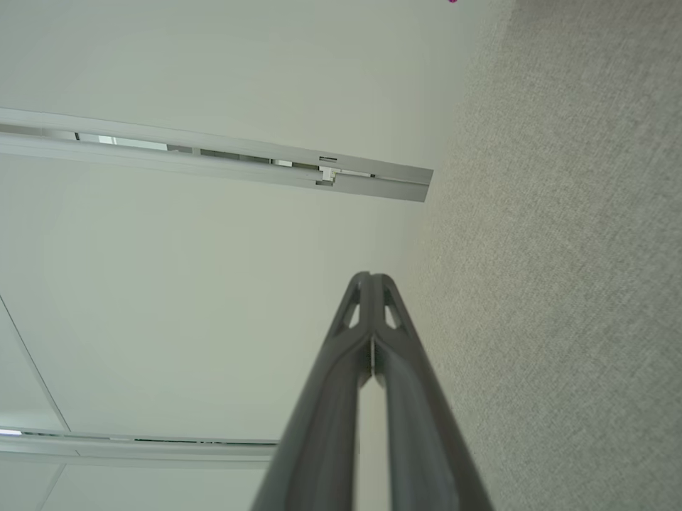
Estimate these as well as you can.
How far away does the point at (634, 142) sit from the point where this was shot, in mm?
Estimated at 140 millimetres.

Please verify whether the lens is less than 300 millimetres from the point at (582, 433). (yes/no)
yes

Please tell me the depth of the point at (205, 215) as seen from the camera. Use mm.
Its depth is about 596 millimetres.

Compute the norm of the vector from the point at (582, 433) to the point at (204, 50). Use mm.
Looks like 568 millimetres.

